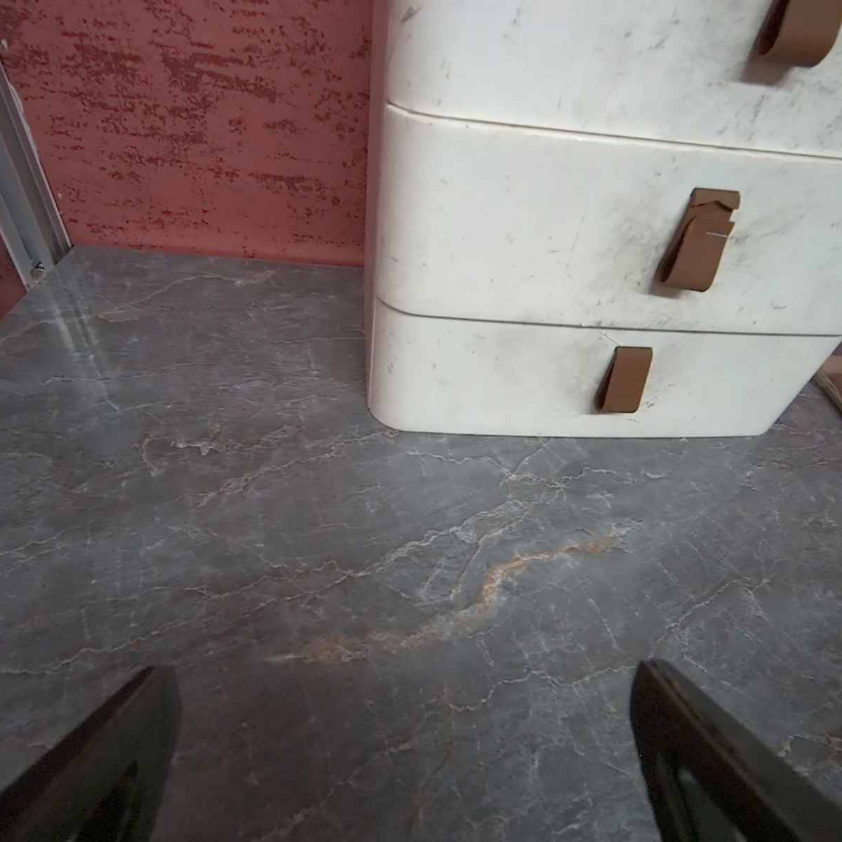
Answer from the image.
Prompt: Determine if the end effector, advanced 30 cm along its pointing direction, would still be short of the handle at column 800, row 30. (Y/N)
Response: N

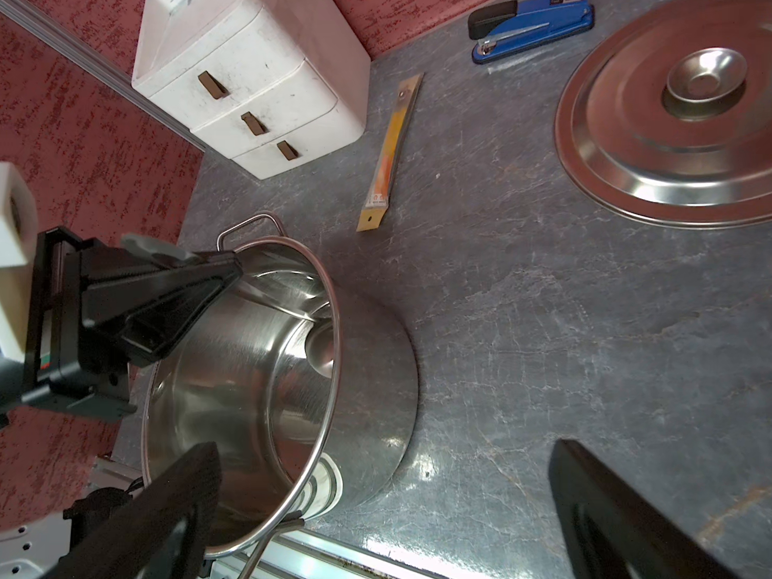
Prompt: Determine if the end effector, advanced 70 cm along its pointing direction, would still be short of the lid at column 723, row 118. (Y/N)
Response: N

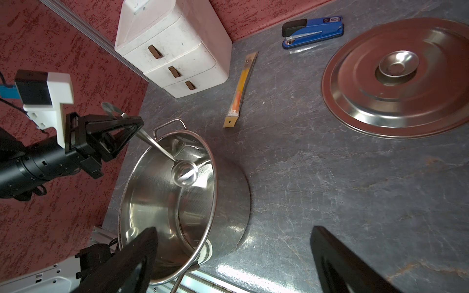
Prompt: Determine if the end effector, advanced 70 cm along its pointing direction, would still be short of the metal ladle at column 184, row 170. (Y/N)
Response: N

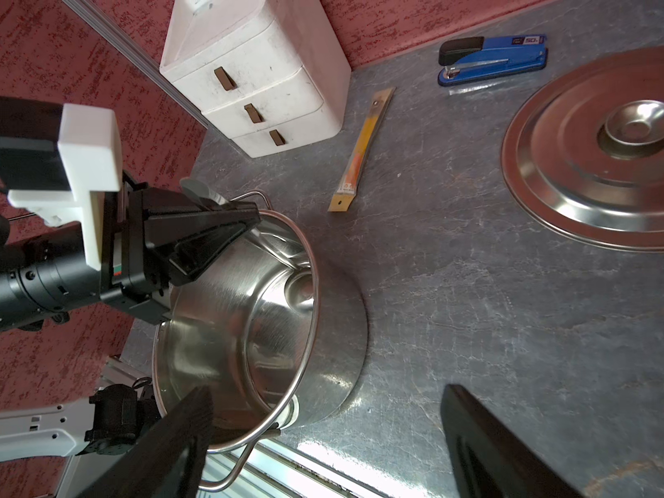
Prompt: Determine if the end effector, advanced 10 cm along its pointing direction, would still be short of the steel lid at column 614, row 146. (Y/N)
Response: Y

